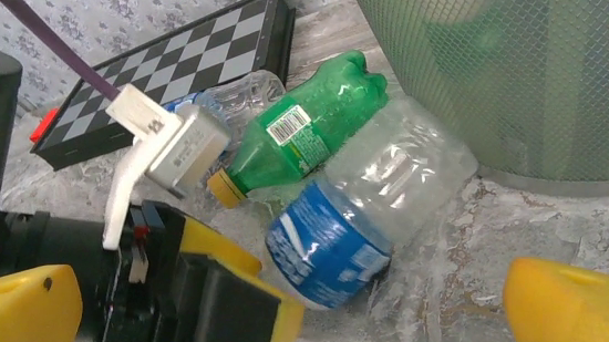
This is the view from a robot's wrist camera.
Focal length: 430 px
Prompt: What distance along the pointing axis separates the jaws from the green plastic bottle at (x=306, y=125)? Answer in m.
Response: 0.220 meters

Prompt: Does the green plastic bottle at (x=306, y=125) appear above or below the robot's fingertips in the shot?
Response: above

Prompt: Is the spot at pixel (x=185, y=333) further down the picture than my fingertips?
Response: yes

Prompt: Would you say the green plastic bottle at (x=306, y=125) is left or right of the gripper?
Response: right

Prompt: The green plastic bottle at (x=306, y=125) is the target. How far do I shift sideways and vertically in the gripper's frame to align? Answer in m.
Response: right: 0.014 meters, down: 0.069 meters

